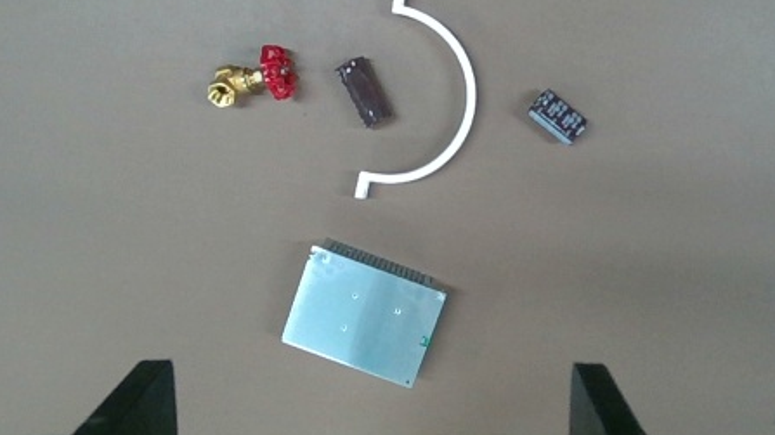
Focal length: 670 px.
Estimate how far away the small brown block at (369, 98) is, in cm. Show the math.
Physical span ≈ 6.0 cm
Edge pixels: (350, 61), (380, 120)
Apparent span = sqrt((380 - 350)^2 + (120 - 61)^2) = 66 px
Distance from the camera = focal length * physical span / apparent span = 670 * 6.0 / 66 = 60.9 cm
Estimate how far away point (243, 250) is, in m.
0.659
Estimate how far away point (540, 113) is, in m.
0.602
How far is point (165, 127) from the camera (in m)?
0.651
